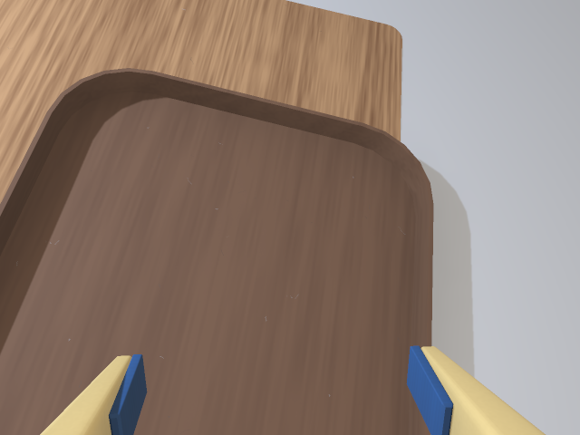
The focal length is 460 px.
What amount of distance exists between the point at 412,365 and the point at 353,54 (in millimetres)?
273

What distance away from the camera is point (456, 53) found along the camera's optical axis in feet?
1.16

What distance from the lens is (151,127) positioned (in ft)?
0.88

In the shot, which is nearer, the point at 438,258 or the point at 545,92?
the point at 438,258

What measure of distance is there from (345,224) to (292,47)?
5.46 inches

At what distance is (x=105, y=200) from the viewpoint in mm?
243

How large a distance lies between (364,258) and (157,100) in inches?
6.16

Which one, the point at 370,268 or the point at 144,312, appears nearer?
the point at 144,312

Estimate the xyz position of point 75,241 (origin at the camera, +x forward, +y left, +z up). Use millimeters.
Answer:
(231, 110, -12)

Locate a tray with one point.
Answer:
[191,271]

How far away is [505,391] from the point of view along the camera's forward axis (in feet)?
0.81

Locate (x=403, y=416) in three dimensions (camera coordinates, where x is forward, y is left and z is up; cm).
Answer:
(22.8, -5.5, -9.6)

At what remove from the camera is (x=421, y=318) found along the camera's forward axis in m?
0.24

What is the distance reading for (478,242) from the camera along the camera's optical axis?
285 mm

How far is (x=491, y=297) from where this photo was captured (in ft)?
0.89

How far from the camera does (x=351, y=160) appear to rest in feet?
0.94

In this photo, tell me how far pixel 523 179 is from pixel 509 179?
0.01 metres

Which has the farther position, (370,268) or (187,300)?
(370,268)
